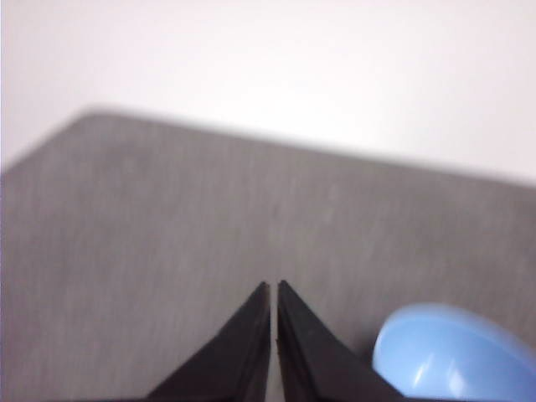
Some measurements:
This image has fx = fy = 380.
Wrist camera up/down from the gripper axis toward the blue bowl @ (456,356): down
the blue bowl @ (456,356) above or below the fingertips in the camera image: below
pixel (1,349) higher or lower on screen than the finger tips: lower
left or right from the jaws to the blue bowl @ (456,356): right
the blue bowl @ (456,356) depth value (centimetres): 31.7
